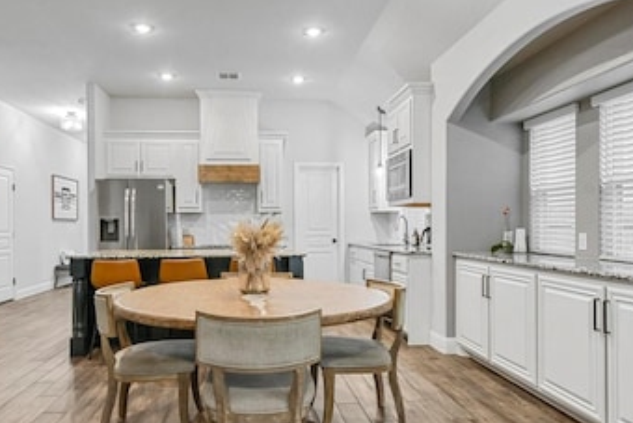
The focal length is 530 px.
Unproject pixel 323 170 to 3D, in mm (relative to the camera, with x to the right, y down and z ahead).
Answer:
(63, -583, 7642)

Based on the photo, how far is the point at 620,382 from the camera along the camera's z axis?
103 inches

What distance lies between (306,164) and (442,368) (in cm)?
407

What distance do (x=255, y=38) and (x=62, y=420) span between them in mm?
3642

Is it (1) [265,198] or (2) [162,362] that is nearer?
(2) [162,362]

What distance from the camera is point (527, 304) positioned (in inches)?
136

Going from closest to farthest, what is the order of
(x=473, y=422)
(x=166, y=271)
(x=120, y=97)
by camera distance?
1. (x=473, y=422)
2. (x=166, y=271)
3. (x=120, y=97)

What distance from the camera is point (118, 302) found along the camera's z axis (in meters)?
2.51

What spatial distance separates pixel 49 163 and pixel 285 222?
14.7 ft

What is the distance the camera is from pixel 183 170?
6860 millimetres

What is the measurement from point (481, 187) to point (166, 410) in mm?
3135

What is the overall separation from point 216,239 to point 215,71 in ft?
7.52

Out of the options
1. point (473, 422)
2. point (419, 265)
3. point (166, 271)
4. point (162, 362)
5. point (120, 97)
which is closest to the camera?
point (162, 362)

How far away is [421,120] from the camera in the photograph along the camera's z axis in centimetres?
502

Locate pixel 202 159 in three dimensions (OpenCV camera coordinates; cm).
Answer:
(-149, -67, 669)

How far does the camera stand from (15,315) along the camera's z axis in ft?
20.3

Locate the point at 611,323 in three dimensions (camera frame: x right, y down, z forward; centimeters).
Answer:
(143, 55, 269)

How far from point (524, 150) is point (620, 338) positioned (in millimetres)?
2460

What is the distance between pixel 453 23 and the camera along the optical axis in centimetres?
427

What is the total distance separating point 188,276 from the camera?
164 inches

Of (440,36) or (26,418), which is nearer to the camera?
(26,418)

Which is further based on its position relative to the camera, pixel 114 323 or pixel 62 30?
pixel 62 30

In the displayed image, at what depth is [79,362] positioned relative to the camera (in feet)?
13.6
